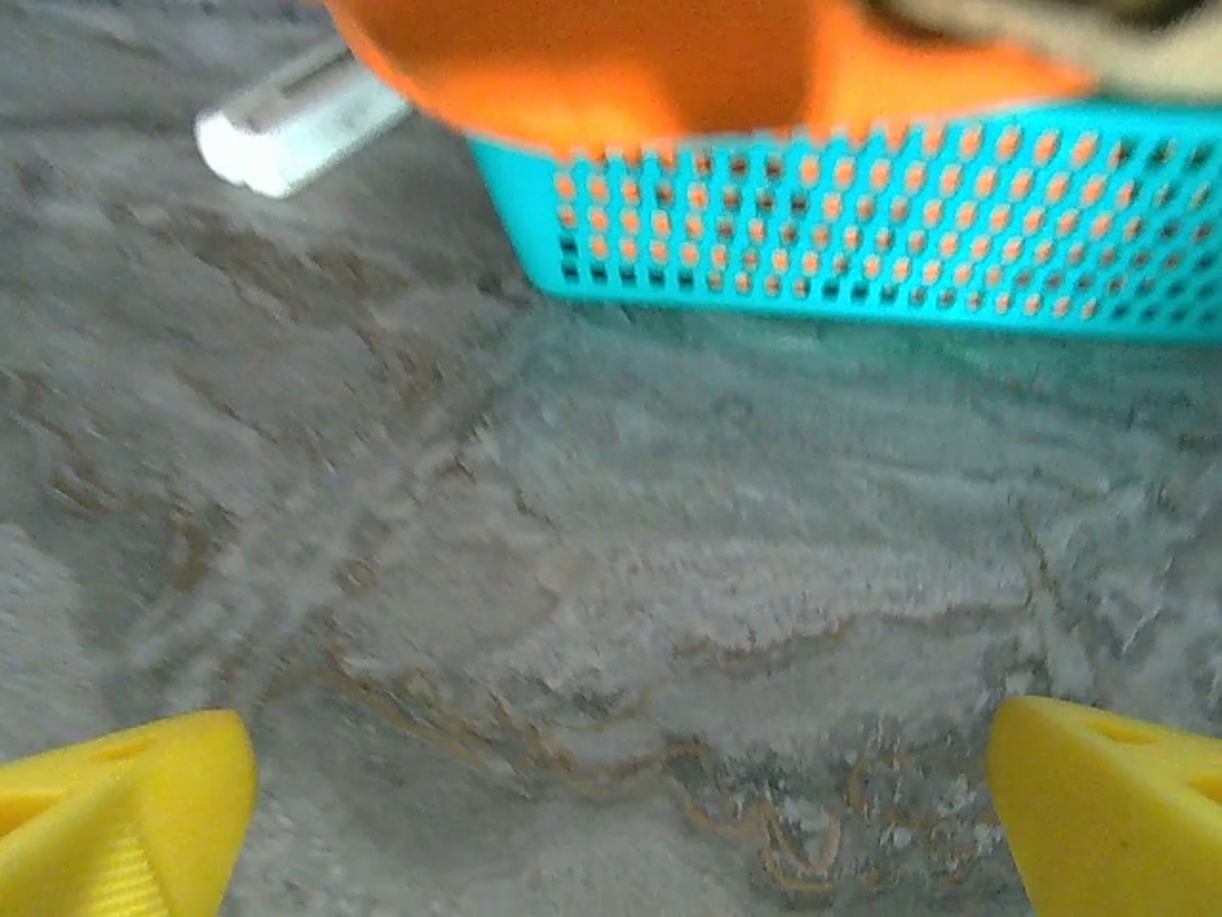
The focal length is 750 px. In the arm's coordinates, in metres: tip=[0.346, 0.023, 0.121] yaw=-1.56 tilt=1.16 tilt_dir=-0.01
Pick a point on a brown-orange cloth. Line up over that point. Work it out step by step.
Brown-orange cloth: at (562, 77)
Going straight down, the gripper lands at: (606, 901)
Offset right in the image ≈ -0.011 m
Offset up in the image ≈ 0.137 m
Image right, in the arm's axes = (cos(yaw), sin(yaw)) = (cos(-1.56), sin(-1.56)) = (0.011, -1.000)
Image up, in the arm's axes = (-sin(yaw), cos(yaw)) = (1.000, 0.011)
Move = offset right × image right + offset up × image up = -0.011 × (0.011, -1.000) + 0.137 × (1.000, 0.011) = (0.137, 0.013) m
Goal = tip + move = (0.346, 0.023) + (0.137, 0.013) = (0.483, 0.036) m
Distance to move = √(0.137² + 0.013²) = 0.138 m
Already lined up (within 0.02 m)? 0.138 ≥ 0.02, so no
